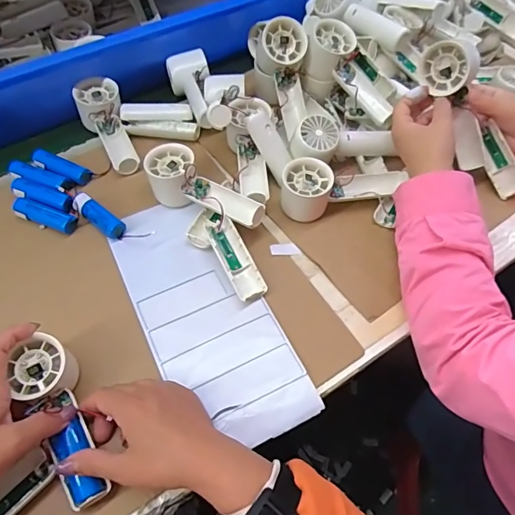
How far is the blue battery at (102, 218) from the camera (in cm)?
51.5
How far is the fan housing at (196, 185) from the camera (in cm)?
51.6
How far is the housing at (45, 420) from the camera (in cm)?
38.9
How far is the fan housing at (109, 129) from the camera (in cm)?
57.8
